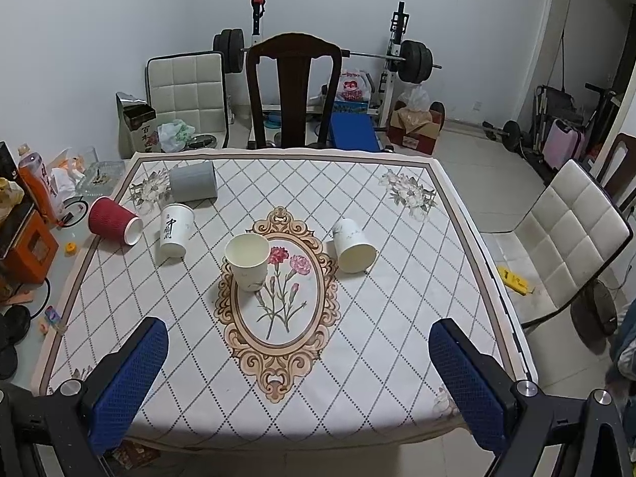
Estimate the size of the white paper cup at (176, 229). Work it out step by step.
True size ≈ 10.6 cm
Opposite edges: (176, 257), (177, 203)
Apparent size = √((177 - 176)² + (257 - 203)²) = 54 px
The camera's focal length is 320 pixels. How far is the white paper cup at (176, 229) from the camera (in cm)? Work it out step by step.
Depth = focal length · true size / apparent size = 320 · 10.6 / 54 = 62.8 cm
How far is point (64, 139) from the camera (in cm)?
78.3
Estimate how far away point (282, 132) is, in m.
1.435
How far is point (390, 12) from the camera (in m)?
1.902
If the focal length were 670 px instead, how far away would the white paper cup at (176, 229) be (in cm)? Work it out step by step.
Depth = focal length · true size / apparent size = 670 · 10.6 / 54 = 131.5 cm
